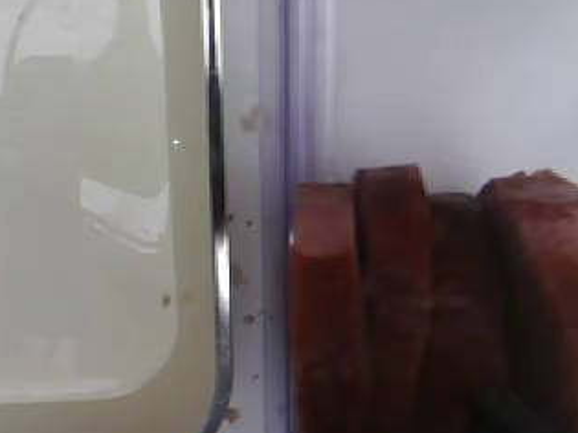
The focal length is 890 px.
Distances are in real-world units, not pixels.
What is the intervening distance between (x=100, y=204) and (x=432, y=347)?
0.08 meters

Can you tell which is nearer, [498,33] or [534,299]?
[534,299]

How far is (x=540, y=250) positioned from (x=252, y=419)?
0.09 m

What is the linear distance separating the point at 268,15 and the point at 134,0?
0.03m

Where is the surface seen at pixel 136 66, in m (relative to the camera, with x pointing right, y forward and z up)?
(-0.031, 0.181, 0.031)

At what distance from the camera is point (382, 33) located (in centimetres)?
18.5

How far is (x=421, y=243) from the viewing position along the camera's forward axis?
0.483 ft

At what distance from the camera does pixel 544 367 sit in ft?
0.46

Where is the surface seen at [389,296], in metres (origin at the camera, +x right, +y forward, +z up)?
(0.016, 0.141, -0.012)

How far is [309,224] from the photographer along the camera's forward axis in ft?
0.48

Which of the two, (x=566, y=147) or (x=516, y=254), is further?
(x=566, y=147)

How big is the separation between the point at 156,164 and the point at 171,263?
23 millimetres

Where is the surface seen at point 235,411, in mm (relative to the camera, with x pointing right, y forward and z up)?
(-13, 210, -46)

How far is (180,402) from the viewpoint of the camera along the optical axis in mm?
203

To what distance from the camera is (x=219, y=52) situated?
17.7cm

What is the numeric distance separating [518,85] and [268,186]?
0.182ft

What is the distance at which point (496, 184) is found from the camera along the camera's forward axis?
0.16 metres

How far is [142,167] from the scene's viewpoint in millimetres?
187

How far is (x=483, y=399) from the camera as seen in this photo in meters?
0.12

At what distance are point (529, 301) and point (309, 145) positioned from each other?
0.207 feet

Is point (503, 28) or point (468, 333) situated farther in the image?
point (503, 28)
